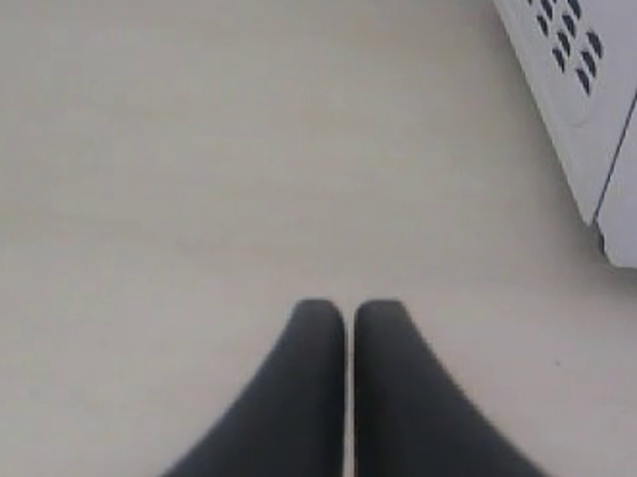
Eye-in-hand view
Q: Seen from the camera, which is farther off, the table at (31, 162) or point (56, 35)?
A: point (56, 35)
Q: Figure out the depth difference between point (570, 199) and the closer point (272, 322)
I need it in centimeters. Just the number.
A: 9.0
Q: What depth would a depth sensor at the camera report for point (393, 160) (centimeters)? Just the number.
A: 49.3
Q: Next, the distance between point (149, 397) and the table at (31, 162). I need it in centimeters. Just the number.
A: 16.4
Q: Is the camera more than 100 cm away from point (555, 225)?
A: no
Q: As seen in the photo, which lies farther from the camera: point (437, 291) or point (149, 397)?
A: point (437, 291)
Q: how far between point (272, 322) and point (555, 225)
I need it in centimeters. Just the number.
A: 15.6
